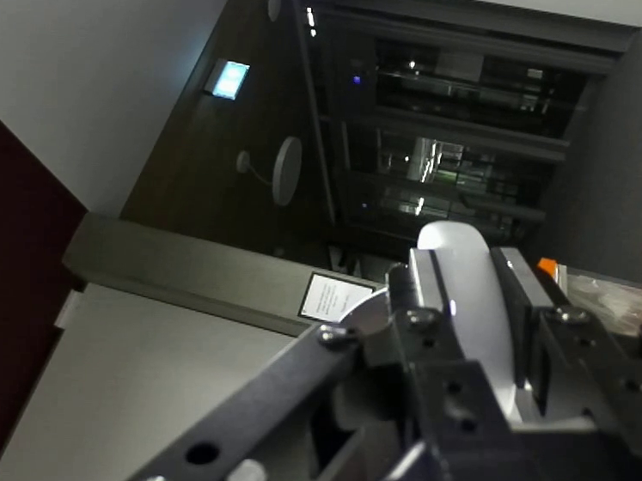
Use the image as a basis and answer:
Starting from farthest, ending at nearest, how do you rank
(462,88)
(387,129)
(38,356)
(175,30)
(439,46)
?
1. (387,129)
2. (462,88)
3. (439,46)
4. (175,30)
5. (38,356)

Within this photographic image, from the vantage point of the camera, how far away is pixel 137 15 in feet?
9.513

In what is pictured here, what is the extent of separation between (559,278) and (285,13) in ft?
11.059

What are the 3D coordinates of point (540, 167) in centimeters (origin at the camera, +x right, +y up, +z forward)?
(215.7, 72.4, 566.4)

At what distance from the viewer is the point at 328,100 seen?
564.6 cm

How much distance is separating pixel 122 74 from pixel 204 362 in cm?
145.9

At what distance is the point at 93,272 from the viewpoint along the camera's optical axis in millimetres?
2886

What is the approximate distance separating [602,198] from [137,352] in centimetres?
293.4

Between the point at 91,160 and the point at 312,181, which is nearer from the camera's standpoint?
the point at 91,160

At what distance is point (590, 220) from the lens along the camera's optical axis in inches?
152.76

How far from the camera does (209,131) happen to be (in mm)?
3880

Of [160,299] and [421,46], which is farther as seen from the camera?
[421,46]

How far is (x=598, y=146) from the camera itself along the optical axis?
13.699ft

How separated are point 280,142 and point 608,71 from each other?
2.676m

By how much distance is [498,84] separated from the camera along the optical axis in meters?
5.074

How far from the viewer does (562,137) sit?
5298 millimetres

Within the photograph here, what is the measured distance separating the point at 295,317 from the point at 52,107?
1.364 m

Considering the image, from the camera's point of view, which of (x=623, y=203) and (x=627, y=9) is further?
(x=627, y=9)

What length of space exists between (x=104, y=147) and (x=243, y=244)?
198.5cm

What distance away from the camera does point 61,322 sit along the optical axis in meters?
2.901

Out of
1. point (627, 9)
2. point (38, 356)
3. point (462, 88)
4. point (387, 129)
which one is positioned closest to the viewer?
point (38, 356)

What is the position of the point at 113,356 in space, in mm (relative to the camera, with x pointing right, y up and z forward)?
(-992, -554, 2912)

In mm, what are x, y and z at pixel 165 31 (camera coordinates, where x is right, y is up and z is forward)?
(-827, 1120, 3156)
